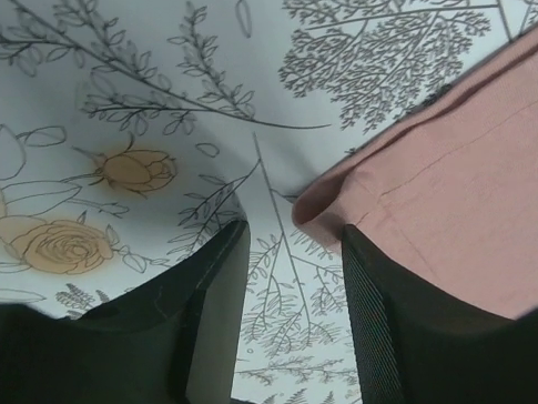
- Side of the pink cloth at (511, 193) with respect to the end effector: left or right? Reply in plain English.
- Right, that's it.
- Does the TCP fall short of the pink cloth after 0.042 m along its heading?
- No.
